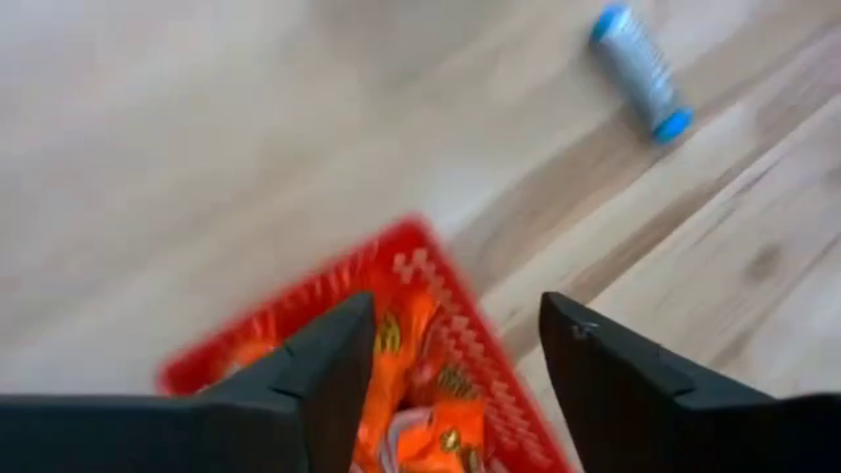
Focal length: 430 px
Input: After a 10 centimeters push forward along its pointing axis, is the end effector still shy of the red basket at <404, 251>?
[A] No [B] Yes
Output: [A] No
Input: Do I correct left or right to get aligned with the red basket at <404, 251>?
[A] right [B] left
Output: [B] left
